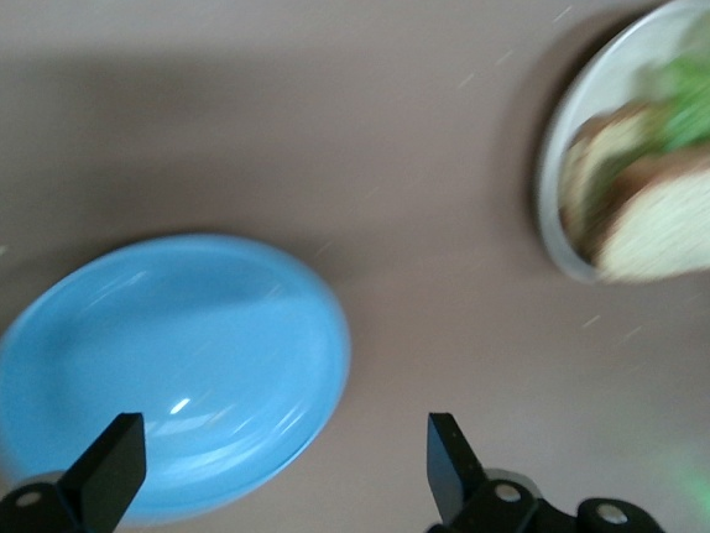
Operator: Pick whichever of the blue plate near (165, 360) and the sandwich near (647, 212) is closer to the fingertips.
Robot: The blue plate.
